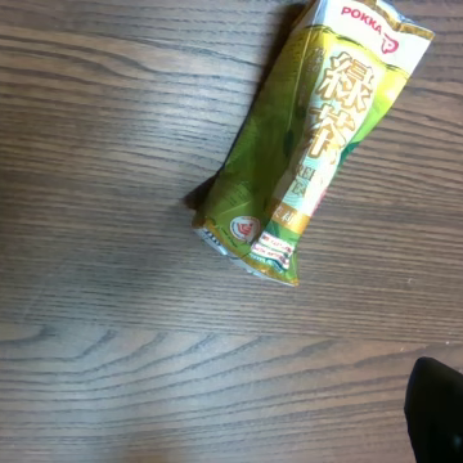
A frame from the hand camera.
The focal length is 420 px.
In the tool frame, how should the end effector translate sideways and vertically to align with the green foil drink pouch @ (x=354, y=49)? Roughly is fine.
right 7 centimeters, up 6 centimeters
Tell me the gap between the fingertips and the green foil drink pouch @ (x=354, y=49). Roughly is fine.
around 15 centimeters
